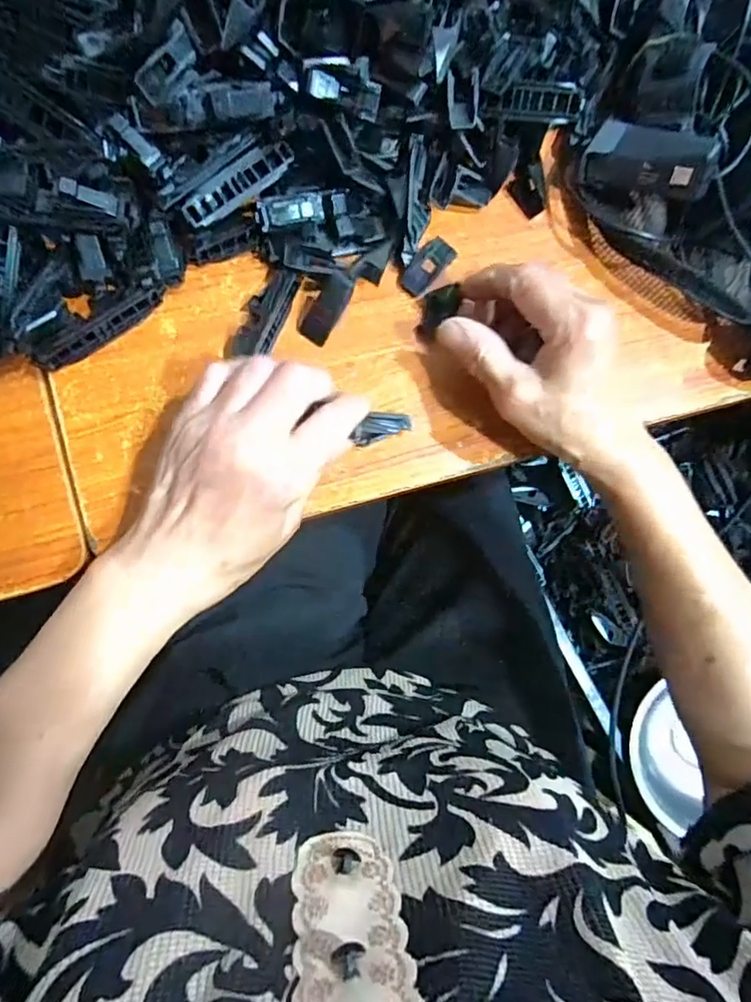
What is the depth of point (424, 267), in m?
0.348
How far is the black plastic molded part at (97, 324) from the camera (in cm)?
31.1
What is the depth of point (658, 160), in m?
0.326
